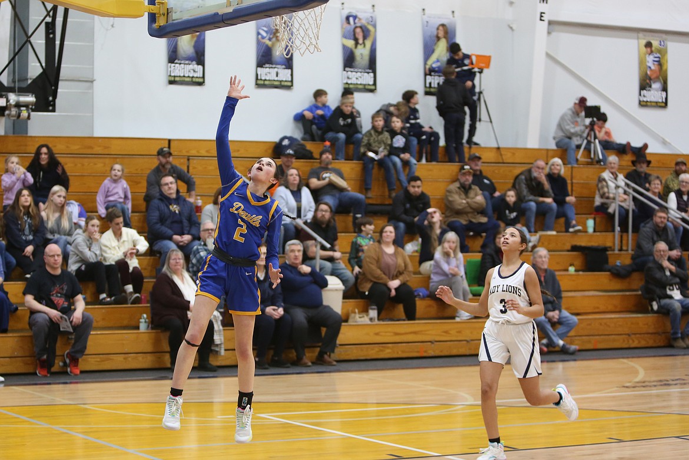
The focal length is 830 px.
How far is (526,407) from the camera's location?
8.23 meters

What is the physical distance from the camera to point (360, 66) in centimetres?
1616

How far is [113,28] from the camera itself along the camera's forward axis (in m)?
14.4

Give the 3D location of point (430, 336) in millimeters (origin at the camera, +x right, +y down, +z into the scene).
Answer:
(1196, 1484, 11625)

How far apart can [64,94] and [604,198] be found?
9.76 metres

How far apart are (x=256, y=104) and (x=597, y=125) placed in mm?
7064

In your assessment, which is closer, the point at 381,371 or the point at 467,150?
the point at 381,371

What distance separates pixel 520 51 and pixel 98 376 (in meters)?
11.3

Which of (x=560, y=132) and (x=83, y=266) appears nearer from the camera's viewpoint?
(x=83, y=266)

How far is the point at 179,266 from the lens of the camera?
1016cm

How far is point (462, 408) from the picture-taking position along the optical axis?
320 inches

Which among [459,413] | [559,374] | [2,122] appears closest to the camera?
[459,413]

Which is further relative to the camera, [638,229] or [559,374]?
[638,229]

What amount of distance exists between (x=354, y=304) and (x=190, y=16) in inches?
235

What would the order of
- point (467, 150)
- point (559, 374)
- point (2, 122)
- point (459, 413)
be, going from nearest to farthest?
point (459, 413) → point (559, 374) → point (2, 122) → point (467, 150)

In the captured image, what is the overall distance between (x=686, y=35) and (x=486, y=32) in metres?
4.99

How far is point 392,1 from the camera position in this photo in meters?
16.5

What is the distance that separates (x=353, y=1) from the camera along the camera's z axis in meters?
16.2

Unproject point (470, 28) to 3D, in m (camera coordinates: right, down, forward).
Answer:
(2.58, -4.13, 17.06)

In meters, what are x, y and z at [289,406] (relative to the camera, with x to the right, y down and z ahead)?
(-0.53, 1.71, 8.05)

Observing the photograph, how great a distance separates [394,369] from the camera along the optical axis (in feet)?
35.0

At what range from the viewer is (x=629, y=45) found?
59.8 feet

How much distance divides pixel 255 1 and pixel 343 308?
20.1ft
